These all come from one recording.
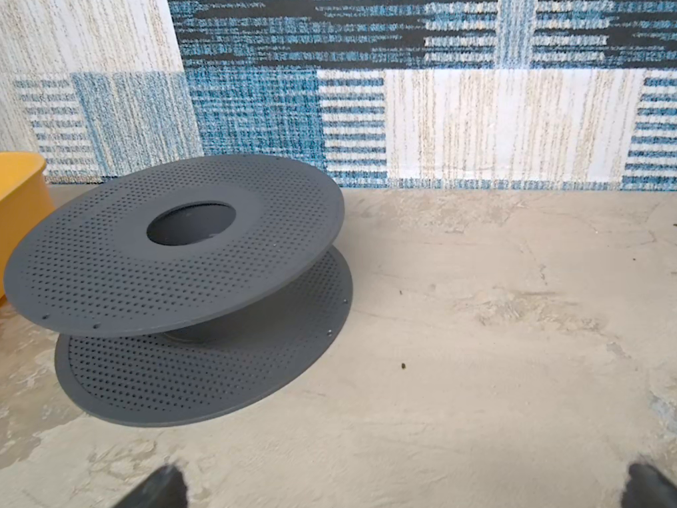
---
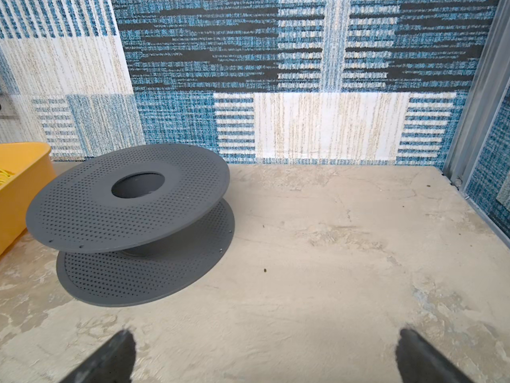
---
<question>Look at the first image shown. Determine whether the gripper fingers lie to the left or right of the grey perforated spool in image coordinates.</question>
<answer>right</answer>
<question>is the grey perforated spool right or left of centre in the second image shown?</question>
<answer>left</answer>
